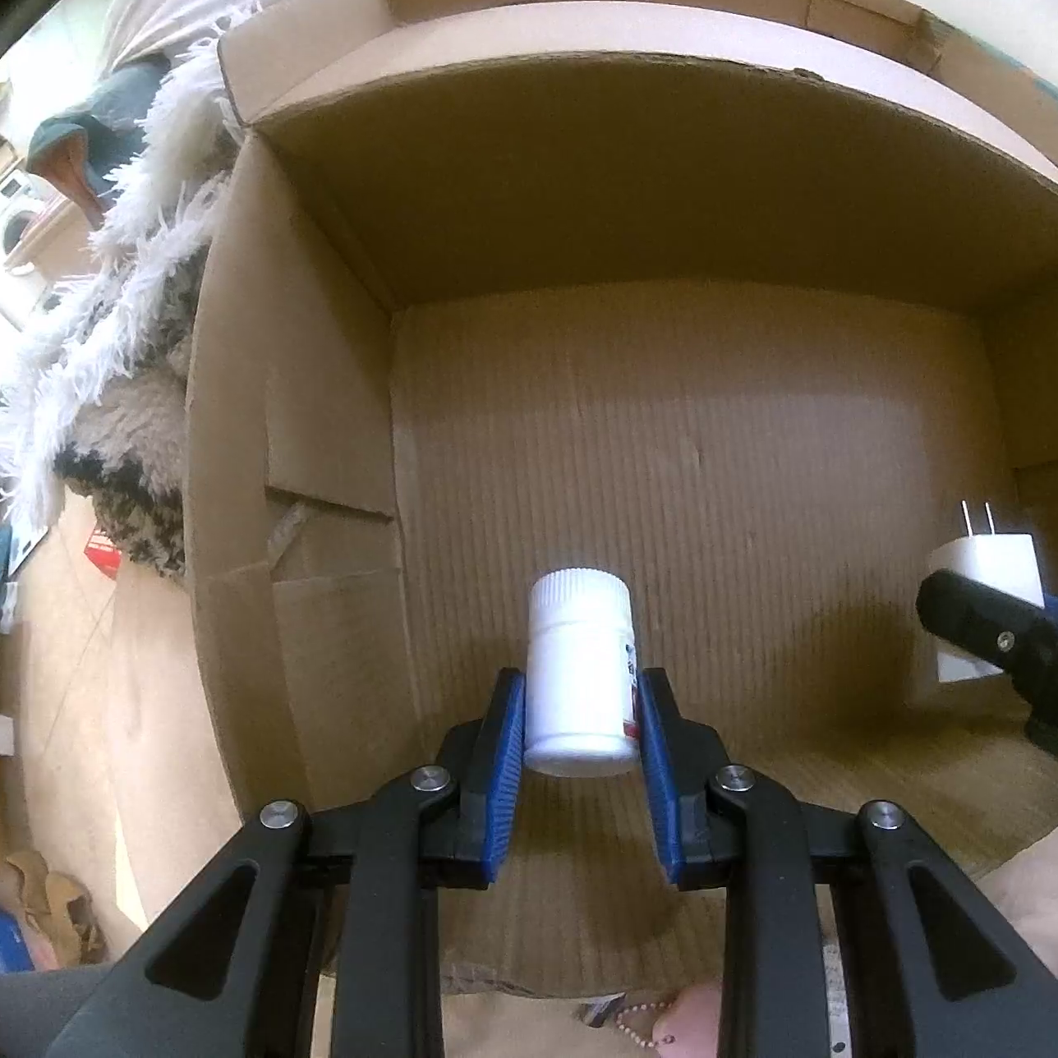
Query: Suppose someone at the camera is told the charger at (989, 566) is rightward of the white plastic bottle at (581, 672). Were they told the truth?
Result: Yes
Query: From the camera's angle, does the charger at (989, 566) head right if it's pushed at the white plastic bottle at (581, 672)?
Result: No
